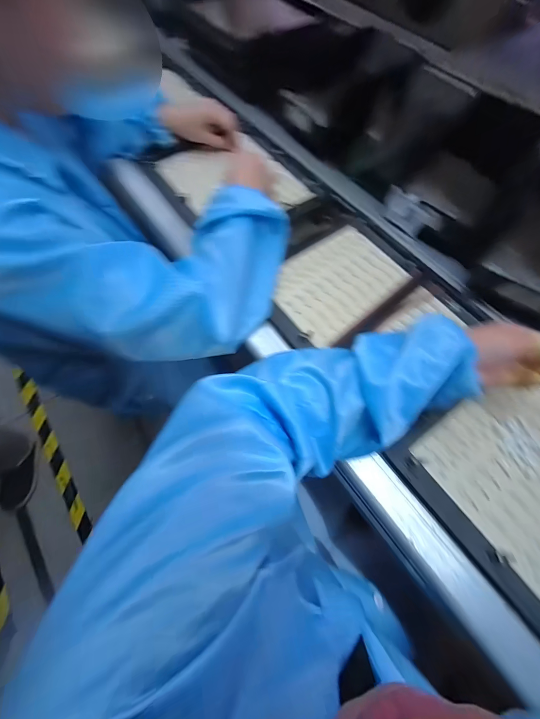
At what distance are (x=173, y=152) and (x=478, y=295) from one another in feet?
2.142

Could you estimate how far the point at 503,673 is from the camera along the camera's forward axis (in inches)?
10.59

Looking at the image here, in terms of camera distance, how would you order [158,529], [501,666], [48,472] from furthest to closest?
[48,472] > [501,666] > [158,529]

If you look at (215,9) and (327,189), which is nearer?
(327,189)

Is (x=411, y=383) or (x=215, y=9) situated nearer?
(x=411, y=383)

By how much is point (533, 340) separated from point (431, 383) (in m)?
0.117

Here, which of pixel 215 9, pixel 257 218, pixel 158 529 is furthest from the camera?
pixel 215 9

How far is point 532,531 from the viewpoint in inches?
12.69

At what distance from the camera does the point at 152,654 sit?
0.113 m

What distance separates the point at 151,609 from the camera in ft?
0.407

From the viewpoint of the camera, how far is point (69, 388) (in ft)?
1.905

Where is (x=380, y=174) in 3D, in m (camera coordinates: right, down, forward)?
(0.197, -0.331, 0.511)

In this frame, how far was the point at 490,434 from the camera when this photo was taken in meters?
0.366

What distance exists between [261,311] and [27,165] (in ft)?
1.018

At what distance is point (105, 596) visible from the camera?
0.418 feet

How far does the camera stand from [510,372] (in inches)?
12.50

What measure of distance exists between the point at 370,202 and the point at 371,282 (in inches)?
6.60

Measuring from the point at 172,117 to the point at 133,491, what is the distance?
628 millimetres

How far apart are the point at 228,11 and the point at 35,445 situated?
1.528m

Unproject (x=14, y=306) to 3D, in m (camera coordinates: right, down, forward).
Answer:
(-0.276, -0.057, 0.310)

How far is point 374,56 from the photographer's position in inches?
22.41

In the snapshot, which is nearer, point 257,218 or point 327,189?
point 257,218

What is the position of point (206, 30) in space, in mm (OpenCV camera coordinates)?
(-137, -705, 612)
